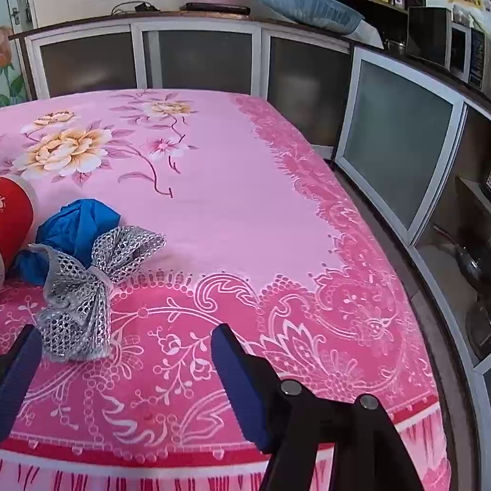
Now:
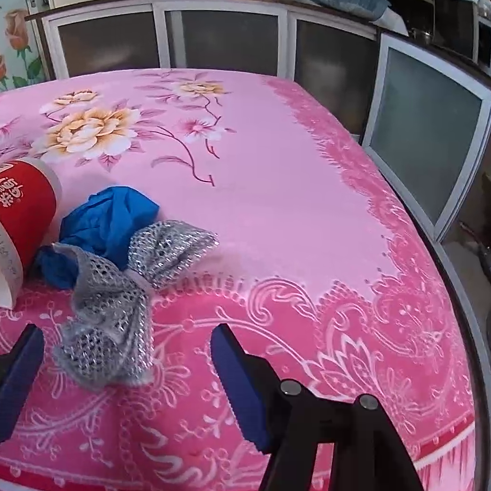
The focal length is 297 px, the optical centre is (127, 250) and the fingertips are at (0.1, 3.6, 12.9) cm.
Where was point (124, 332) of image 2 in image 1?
[86, 315]
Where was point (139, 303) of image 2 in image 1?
[99, 292]
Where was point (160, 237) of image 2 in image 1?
[118, 239]
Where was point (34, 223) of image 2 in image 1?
[14, 230]
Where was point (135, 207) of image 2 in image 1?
[98, 216]
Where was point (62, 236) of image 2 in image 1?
[38, 240]
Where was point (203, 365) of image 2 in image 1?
[155, 344]
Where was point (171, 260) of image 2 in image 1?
[125, 257]
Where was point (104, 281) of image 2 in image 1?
[70, 274]
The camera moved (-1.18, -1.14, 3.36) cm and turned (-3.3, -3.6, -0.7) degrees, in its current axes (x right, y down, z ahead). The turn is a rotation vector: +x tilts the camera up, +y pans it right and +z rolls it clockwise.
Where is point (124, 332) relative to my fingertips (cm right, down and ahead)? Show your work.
Match in image 1: (86, 315)
Lens distortion: small
Without the rotation = (86, 315) rotated by (3.3, 3.6, 0.7) degrees = (105, 297)
Parallax in y = 297 − 332 = -35 px
Pixels from centre = 297 − 250 = 47 px
Depth = (focal length × move down − pixels from centre × move ahead) ÷ parallax = (297 × (-1.14) − 47 × 3.36) ÷ (-35) = (-338.58 − 157.92) ÷ (-35) = -496.5 ÷ (-35) = 14.2 cm
Right of the camera = (x − centre x) × depth ÷ focal length = (124 − 127) × 14.2 ÷ 297 = -0.1 cm
Down from the camera = (y − centre y) × depth ÷ focal length = (332 − 250) × 14.2 ÷ 297 = 3.9 cm
Offset = (right, down, depth) − fingertips = (-0.1, 3.9, 14.2) − (0.1, 3.6, 12.9) = (-0.2, 0.3, 1.3) cm
If I closed now, would that point be between the fingertips? maybe
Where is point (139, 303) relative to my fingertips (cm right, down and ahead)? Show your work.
Match in image 1: (99, 292)
Lens distortion: small
Without the rotation = (99, 292) rotated by (3.3, 3.6, 0.7) degrees = (117, 274)
Parallax in y = 274 − 303 = -29 px
Pixels from centre = 274 − 250 = 24 px
Depth = (focal length × move down − pixels from centre × move ahead) ÷ parallax = (297 × (-1.14) − 24 × 3.36) ÷ (-29) = (-338.58 − 80.64) ÷ (-29) = -419.22 ÷ (-29) = 14.5 cm
Right of the camera = (x − centre x) × depth ÷ focal length = (139 − 127) × 14.5 ÷ 297 = 0.6 cm
Down from the camera = (y − centre y) × depth ÷ focal length = (303 − 250) × 14.5 ÷ 297 = 2.6 cm
Offset = (right, down, depth) − fingertips = (0.6, 2.6, 14.5) − (0.1, 3.6, 12.9) = (0.5, -1.0, 1.6) cm
If I closed now, would that point be between the fingertips? no
